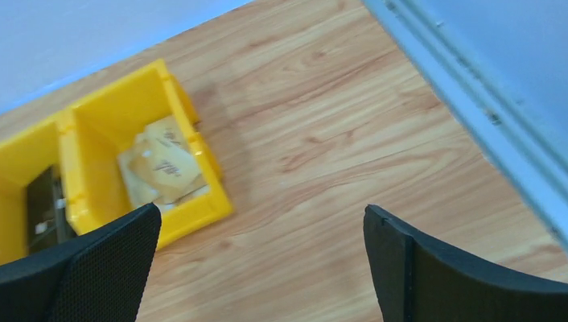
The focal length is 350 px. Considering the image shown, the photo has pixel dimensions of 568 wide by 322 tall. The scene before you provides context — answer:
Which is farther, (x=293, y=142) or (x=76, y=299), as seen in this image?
(x=293, y=142)

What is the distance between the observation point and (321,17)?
0.468 metres

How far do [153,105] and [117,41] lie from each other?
16.9 centimetres

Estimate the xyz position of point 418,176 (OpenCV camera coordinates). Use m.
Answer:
(0.128, 0.015, 0.332)

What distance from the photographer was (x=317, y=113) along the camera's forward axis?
0.391 metres

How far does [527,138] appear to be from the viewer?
0.339 meters

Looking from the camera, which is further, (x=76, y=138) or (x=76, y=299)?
(x=76, y=138)

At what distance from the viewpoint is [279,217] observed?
0.339 meters

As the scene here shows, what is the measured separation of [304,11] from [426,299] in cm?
46.1

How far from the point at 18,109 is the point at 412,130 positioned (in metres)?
0.551

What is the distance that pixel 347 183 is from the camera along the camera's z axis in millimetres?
342

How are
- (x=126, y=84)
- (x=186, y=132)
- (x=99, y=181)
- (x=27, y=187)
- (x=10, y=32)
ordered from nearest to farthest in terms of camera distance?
(x=186, y=132) < (x=99, y=181) < (x=126, y=84) < (x=27, y=187) < (x=10, y=32)

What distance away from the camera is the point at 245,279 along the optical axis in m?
0.315

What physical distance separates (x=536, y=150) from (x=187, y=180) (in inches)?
13.54

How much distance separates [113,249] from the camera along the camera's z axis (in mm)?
105

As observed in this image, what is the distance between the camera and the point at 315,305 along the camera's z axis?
11.54 inches

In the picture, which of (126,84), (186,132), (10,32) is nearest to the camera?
(186,132)

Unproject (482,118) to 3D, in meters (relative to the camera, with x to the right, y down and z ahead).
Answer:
(0.202, -0.043, 0.357)

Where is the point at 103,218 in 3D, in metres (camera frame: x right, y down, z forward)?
(-0.165, 0.053, 0.310)

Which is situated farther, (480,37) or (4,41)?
(4,41)

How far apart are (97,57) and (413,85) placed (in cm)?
43.9

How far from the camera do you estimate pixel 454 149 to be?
0.339m

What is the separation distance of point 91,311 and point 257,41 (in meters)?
0.428
